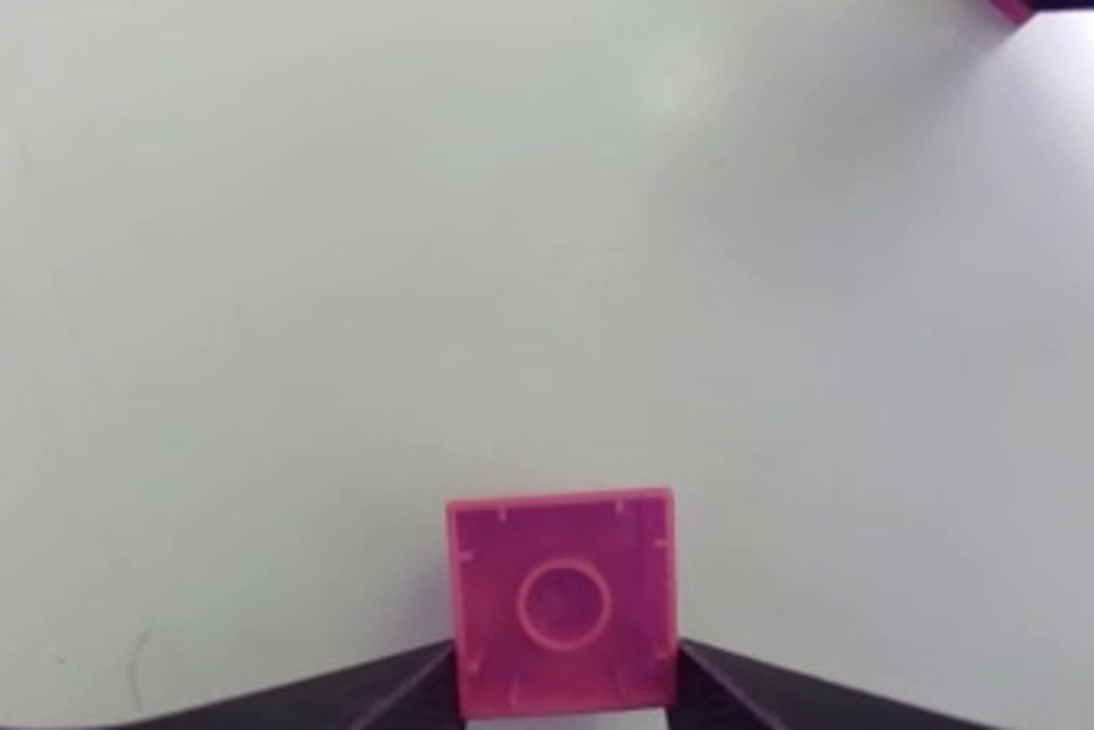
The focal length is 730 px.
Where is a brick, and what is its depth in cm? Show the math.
Location: (569, 595)
Endpoints: (454, 610), (676, 597)
Size in the image = √((676 - 454)² + (610 - 597)²) = 222 px
Real size ≈ 3.3 cm
Depth = focal length · real size / size in the image = 730 · 3.3 / 222 = 10.9 cm
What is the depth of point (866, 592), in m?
0.14
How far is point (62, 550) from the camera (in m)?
0.12
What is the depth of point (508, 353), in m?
0.14
